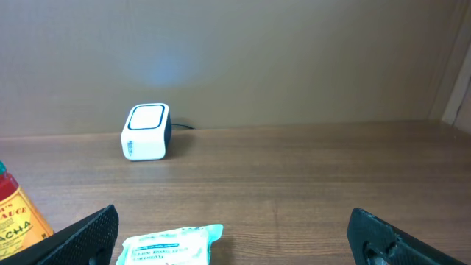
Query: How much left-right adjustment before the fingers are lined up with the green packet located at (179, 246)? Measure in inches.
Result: From here, 2.4in to the left.
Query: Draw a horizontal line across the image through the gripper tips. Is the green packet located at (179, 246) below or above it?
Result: In the image, the green packet located at (179, 246) is below the gripper tips.
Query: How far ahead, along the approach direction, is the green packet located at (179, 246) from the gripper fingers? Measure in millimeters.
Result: Looks like 115mm.
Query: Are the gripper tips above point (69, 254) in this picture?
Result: Yes.
